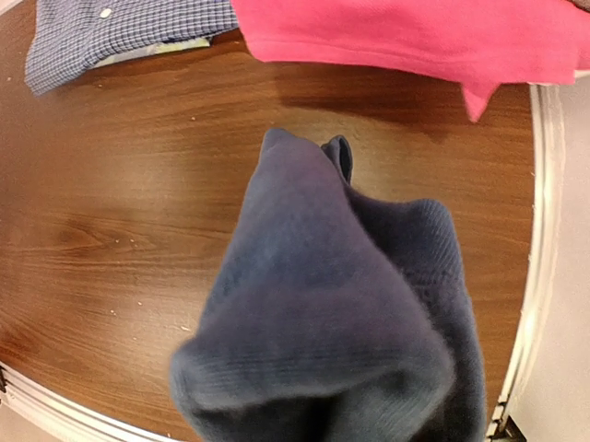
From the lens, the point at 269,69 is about 28.3 cm away.
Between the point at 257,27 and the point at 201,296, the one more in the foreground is the point at 257,27.
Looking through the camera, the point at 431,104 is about 26.8 cm away.
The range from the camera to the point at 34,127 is 32.3 cm.
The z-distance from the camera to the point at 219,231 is 29.9 cm.
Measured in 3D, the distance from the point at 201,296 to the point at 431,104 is 29.9 cm.
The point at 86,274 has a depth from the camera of 32.5 cm.
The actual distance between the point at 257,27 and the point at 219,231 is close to 19.8 cm.
